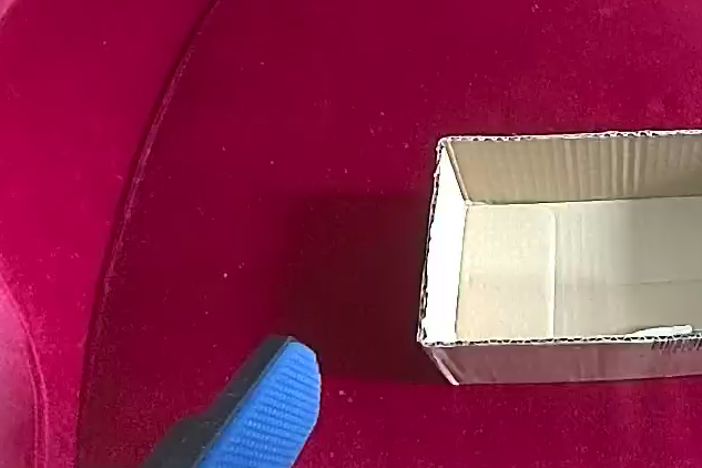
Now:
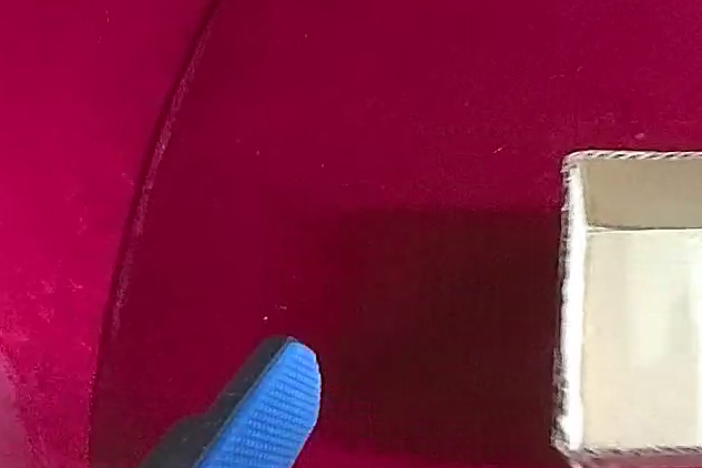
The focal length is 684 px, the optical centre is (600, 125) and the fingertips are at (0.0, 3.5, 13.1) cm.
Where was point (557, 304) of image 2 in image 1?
[425, 242]
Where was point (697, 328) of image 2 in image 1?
[548, 277]
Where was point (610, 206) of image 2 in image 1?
[478, 183]
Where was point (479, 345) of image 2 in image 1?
[383, 291]
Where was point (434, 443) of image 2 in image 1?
[347, 365]
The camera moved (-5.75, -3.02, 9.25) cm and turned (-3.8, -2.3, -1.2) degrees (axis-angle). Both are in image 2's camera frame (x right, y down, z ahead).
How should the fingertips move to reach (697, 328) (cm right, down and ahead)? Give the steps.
Same point in image 1: (548, 277)
Lens distortion: small
Corrected for the turn = (548, 277) rotated by (3.8, 2.3, 1.2) degrees = (573, 229)
Parallax in x = 573 − 697 = -124 px
Pixels from centre = 573 − 600 = -27 px
Depth = (focal length × move right − pixels from centre × move ahead) / parallax = (684 × (-5.75) − (-27) × 9.25) / (-124) = (-3933 − (-249.75)) / (-124) = -3683.25 / (-124) = 29.7 cm
Right of the camera ≈ 4.4 cm
Down from the camera ≈ 9.2 cm
From the fingertips = (right, down, depth) − fingertips = (4.4, 9.2, 29.7) − (0.0, 3.5, 13.1) = (4.4, 5.7, 16.6) cm
Would closing now pinch that exact spot? no
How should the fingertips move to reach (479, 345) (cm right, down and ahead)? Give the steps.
Same point in image 1: (383, 291)
Lens distortion: noticeable, but triangulation still works here
Corrected for the turn = (383, 291) rotated by (3.8, 2.3, 1.2) degrees = (413, 238)
Parallax in y = 238 − 345 = -107 px
Pixels from centre = 238 − 125 = 113 px
Depth = (focal length × move down − pixels from centre × move ahead) / parallax = (684 × (-3.02) − 113 × 9.25) / (-107) = (-2065.68 − 1045.25) / (-107) = -3110.93 / (-107) = 29.1 cm
Right of the camera ≈ -5.4 cm
Down from the camera ≈ 9.9 cm
From the fingertips = (right, down, depth) − fingertips = (-5.4, 9.9, 29.1) − (0.0, 3.5, 13.1) = (-5.4, 6.4, 16.0) cm
Would closing now pinch that exact spot? no
